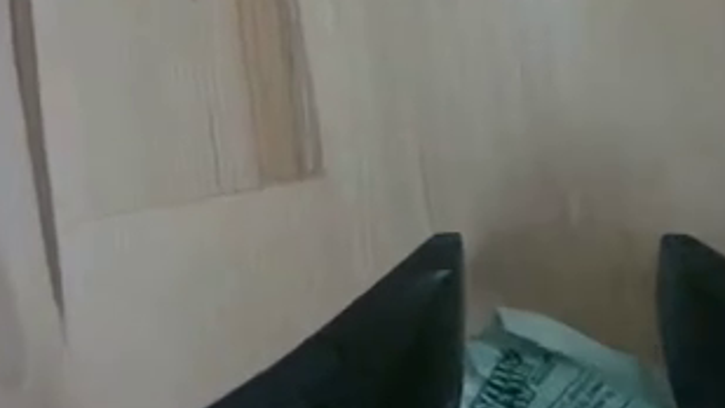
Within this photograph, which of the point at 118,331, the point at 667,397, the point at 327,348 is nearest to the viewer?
the point at 327,348

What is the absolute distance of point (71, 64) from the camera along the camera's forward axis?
5.02 inches

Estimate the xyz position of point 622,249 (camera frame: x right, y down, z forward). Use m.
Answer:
(0.038, 0.007, 0.106)

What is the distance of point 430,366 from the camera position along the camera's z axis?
79 millimetres

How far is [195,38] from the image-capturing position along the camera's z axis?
0.403ft

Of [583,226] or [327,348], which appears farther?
[583,226]

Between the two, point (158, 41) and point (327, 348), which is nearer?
point (327, 348)

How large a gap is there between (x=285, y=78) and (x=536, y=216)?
1.72 inches

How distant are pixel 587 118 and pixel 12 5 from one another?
93 millimetres

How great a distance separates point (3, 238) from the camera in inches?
5.09

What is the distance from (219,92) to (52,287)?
0.128 ft

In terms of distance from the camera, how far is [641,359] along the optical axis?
10.5 cm

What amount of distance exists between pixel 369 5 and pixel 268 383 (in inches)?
2.63

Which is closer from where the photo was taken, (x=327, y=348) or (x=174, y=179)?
(x=327, y=348)

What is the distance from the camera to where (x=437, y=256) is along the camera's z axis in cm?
9.9

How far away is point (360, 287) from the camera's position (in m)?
0.116

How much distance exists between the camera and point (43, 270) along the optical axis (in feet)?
0.418

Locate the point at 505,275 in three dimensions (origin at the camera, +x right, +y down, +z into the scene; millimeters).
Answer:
(21, 10, 111)

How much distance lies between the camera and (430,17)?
0.114 m

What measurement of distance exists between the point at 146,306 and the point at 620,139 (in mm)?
75

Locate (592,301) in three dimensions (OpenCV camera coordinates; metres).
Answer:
(0.033, 0.014, 0.107)

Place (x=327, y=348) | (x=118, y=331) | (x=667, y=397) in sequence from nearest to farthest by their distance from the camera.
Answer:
(x=327, y=348) → (x=667, y=397) → (x=118, y=331)
